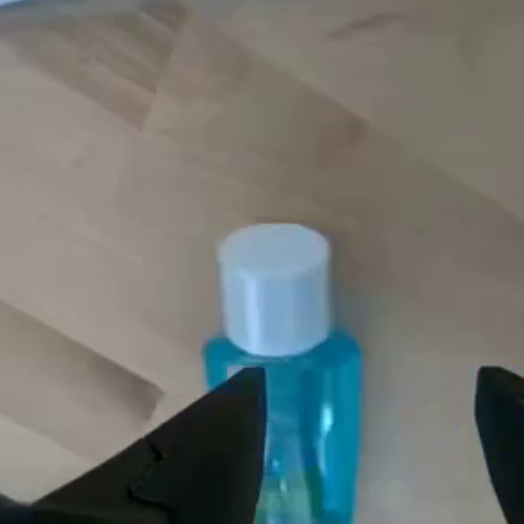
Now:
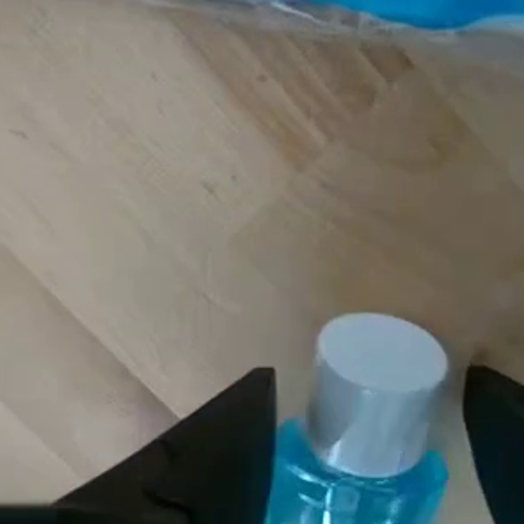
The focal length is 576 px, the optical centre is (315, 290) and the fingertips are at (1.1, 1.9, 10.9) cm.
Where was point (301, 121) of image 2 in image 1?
[126, 86]
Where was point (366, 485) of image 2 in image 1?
[291, 362]
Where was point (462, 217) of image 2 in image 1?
[272, 122]
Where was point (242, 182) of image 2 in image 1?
[103, 151]
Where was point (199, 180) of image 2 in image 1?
[72, 161]
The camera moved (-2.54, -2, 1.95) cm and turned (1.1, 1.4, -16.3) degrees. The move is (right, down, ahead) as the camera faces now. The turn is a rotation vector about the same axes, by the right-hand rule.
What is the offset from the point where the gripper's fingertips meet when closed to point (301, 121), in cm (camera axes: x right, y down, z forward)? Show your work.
Same point in image 1: (126, 86)
Lens distortion: small
Without the rotation = (126, 86) rotated by (-1.1, -1.4, 16.3) degrees = (175, 50)
Disparity in x = 175 - 301 = -126 px
Pixels from centre = 175 - 315 = -140 px
Depth = (focal length · move right - pixels from centre · move ahead) / disparity = (576 · (-2.54) - (-140) · 1.95) / (-126) = (-1463.04 - (-273)) / (-126) = -1190.04 / (-126) = 9.4 cm
Right of the camera = (x - centre x) · depth / focal length = (301 - 315) · 9.4 / 576 = -0.2 cm
Down from the camera = (y - centre y) · depth / focal length = (121 - 290) · 9.4 / 576 = -2.8 cm
From the fingertips = (right, down, depth) - fingertips = (-0.2, -2.8, 9.4) - (1.1, 1.9, 10.9) = (-1.3, -4.7, -1.5) cm
Between the fingers? no
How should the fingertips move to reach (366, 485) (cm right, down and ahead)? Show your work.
Same point in image 1: (291, 362)
Lens distortion: small
Without the rotation = (291, 362) rotated by (-1.1, -1.4, 16.3) degrees = (256, 362)
Disparity in y = 362 - 485 = -123 px
Pixels from centre = 362 - 290 = 72 px
Depth = (focal length · move down - pixels from centre · move ahead) / disparity = (576 · (-2) - 72 · 1.95) / (-123) = (-1152 - 140.4) / (-123) = -1292.4 / (-123) = 10.5 cm
Right of the camera = (x - centre x) · depth / focal length = (366 - 315) · 10.5 / 576 = 0.9 cm
Down from the camera = (y - centre y) · depth / focal length = (485 - 290) · 10.5 / 576 = 3.6 cm
From the fingertips = (right, down, depth) - fingertips = (0.9, 3.6, 10.5) - (1.1, 1.9, 10.9) = (-0.2, 1.7, -0.4) cm
Between the fingers? maybe
